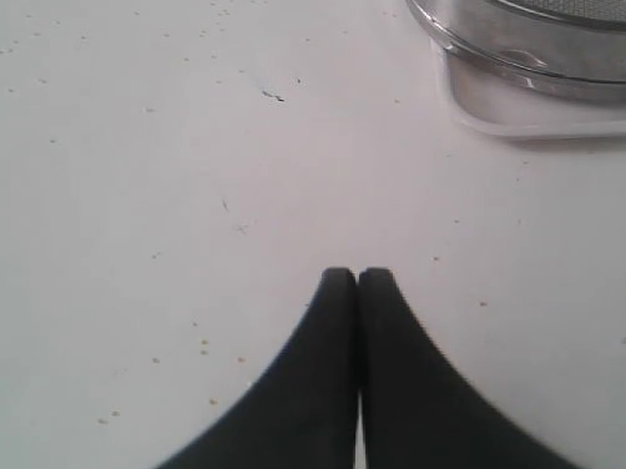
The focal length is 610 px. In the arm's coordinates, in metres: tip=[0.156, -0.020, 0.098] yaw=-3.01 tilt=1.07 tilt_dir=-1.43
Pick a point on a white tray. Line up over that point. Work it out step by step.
White tray: at (500, 109)
Where the gripper would land: (357, 465)
Error right in the image ~ 0.073 m
Error up in the image ~ 0.161 m
Image right, in the arm's axes = (cos(yaw), sin(yaw)) = (cos(-3.01), sin(-3.01)) = (-0.991, -0.131)
Image up, in the arm's axes = (-sin(yaw), cos(yaw)) = (0.131, -0.991)
Move = error right * image right + error up * image up = 0.073 * (-0.991, -0.131) + 0.161 * (0.131, -0.991) = (-0.051, -0.169) m
Goal = tip + move = (0.156, -0.020) + (-0.051, -0.169) = (0.105, -0.189) m
Distance to move = sqrt((-0.051)**2 + (-0.169)**2) = 0.177 m
Lined up to begin with (within 0.02 m)? 0.177 >= 0.02, so no
